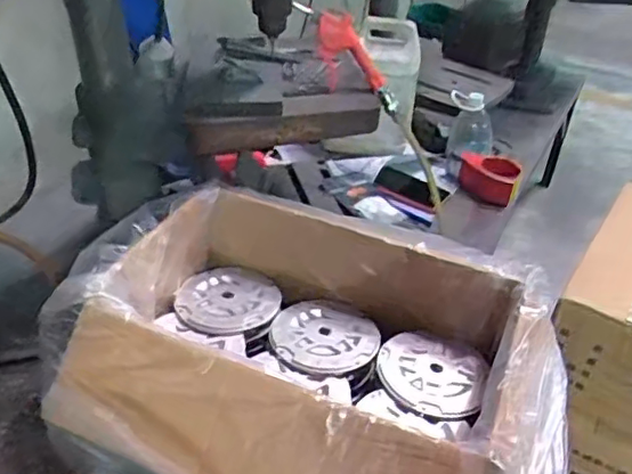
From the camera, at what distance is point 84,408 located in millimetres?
649

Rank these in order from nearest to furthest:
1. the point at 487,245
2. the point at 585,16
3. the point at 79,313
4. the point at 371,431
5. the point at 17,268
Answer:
1. the point at 371,431
2. the point at 79,313
3. the point at 17,268
4. the point at 487,245
5. the point at 585,16

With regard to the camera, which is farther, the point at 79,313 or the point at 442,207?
the point at 442,207

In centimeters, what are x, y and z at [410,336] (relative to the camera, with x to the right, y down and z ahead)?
(11.6, 12.3, 79.9)

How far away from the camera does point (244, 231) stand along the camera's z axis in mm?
828

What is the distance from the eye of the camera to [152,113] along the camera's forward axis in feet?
2.824

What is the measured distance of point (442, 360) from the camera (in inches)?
30.57

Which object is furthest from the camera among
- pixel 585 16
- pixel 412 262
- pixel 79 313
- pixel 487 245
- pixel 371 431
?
pixel 585 16

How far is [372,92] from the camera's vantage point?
874mm

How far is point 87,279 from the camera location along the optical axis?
69.0 centimetres

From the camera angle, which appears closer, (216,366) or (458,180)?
(216,366)

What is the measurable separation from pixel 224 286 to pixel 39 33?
0.663m

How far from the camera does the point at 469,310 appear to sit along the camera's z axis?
0.817 m

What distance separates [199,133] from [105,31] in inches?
6.62

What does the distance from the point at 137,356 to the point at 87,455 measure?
0.116 metres

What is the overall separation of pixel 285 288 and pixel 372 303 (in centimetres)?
12.3

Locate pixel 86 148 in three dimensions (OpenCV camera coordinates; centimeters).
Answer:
(-33.5, -12.9, 94.5)

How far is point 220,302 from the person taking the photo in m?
0.843

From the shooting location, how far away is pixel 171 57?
0.979 m

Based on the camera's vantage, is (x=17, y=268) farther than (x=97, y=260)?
Yes

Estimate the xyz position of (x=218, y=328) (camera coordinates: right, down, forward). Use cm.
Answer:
(-12.1, 11.4, 80.7)

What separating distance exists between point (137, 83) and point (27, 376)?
16.17 inches

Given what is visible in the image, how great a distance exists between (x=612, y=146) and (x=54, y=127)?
78.20 inches
